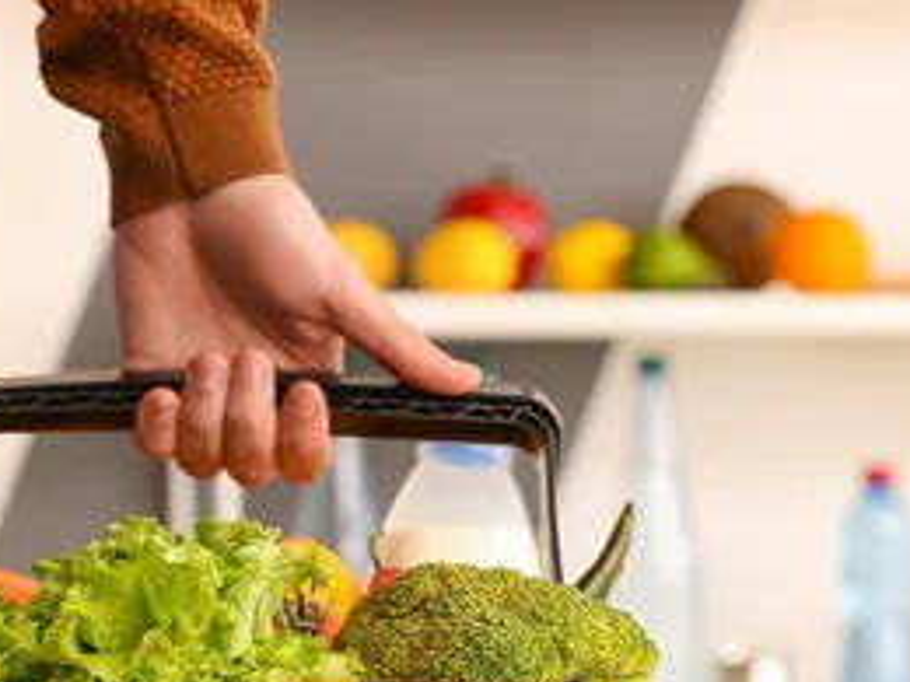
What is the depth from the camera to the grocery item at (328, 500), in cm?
276.4
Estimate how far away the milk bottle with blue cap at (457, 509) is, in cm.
142.0
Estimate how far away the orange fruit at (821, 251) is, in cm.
272.5
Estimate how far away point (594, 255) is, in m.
2.748
